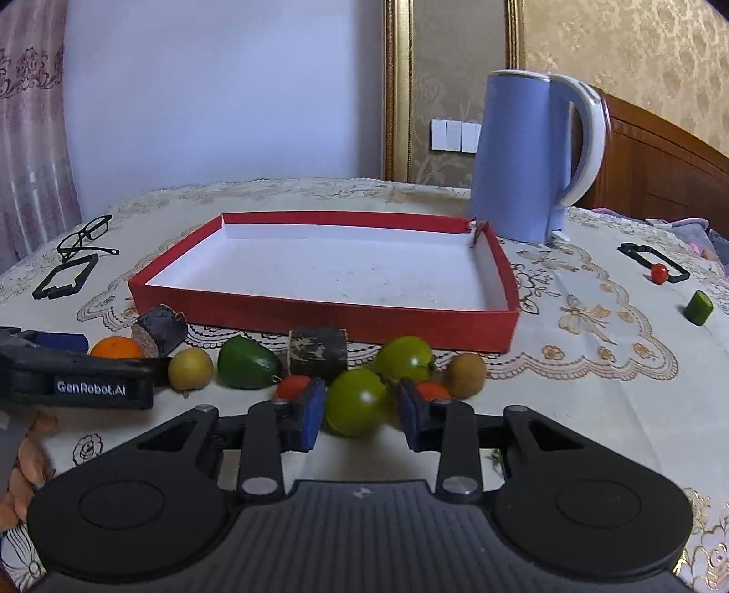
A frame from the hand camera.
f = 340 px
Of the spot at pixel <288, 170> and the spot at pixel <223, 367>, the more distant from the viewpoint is the spot at pixel <288, 170>.
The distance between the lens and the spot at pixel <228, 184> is 69.7 centimeters.
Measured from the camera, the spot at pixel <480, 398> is 19.1 centimeters away.
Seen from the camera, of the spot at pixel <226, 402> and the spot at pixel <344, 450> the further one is the spot at pixel <226, 402>.
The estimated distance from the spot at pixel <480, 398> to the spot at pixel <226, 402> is 15.3 centimeters.
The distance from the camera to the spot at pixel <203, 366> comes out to 19.1 centimeters.
